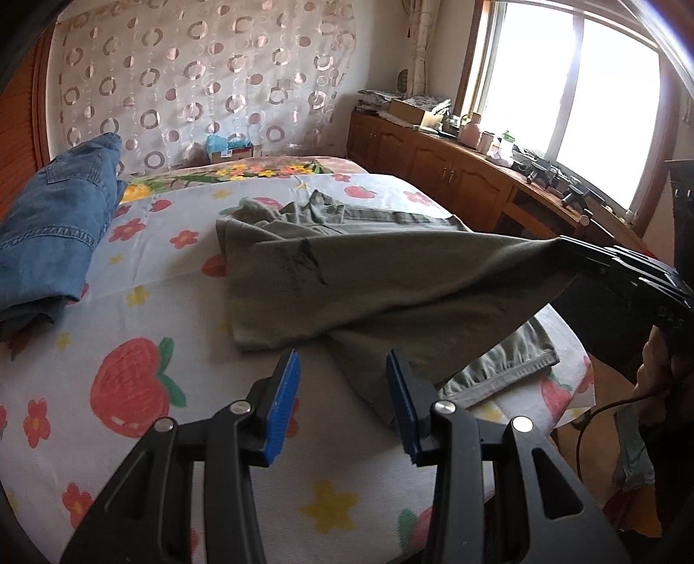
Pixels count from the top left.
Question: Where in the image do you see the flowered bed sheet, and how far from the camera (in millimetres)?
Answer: <130, 391>, 125 millimeters

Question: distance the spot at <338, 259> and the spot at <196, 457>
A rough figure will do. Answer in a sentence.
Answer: The distance from the spot at <338, 259> to the spot at <196, 457> is 148 millimeters.

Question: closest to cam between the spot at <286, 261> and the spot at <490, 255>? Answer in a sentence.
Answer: Of the spot at <490, 255> and the spot at <286, 261>, the one nearer the lens is the spot at <490, 255>.

